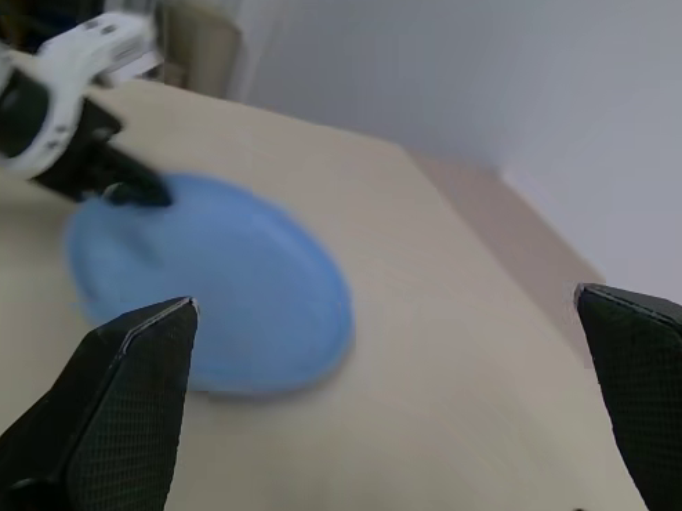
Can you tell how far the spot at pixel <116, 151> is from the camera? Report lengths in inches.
It's about 13.7 in away.

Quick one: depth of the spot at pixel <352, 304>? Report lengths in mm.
It's roughly 437 mm from the lens.

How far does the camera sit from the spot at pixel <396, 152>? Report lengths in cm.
It's about 77.7 cm away.

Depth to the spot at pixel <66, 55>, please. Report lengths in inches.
12.4 in.

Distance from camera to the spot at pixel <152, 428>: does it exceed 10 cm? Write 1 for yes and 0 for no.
0

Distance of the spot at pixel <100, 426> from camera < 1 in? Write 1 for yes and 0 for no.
0

